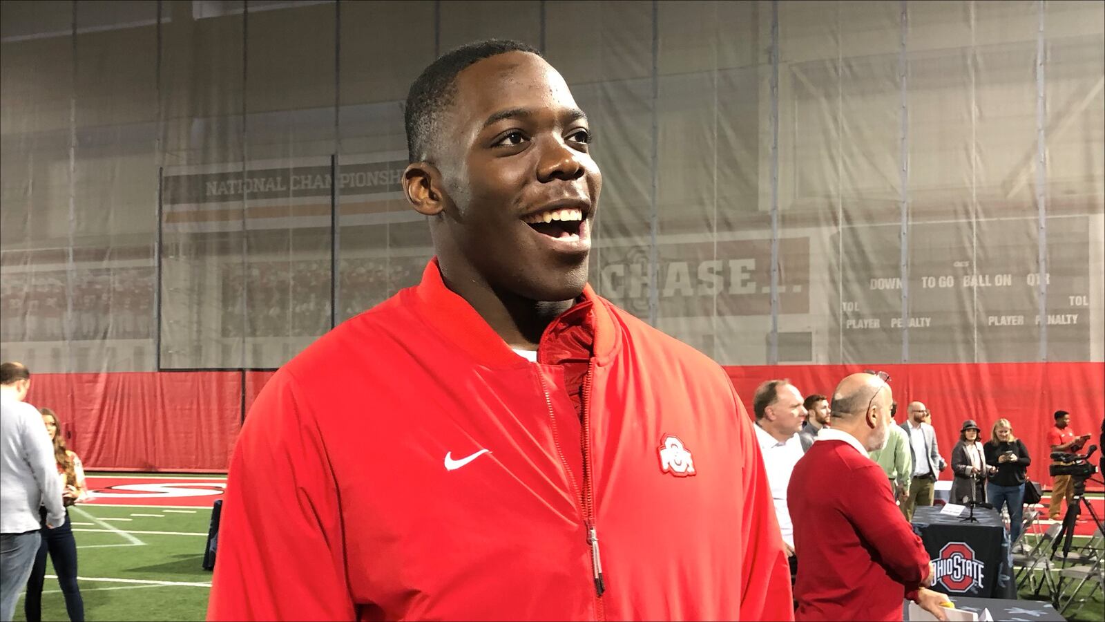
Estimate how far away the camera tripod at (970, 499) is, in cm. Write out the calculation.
Edges: (979, 474), (966, 519)
Real size ≈ 33.1 cm
Apparent size = √((979 − 966)² + (519 − 474)²) = 47 px
Focal length ≈ 1000 px
Distance = focal length × real size ÷ apparent size = 1000 × 33.1 ÷ 47 = 704.3 cm
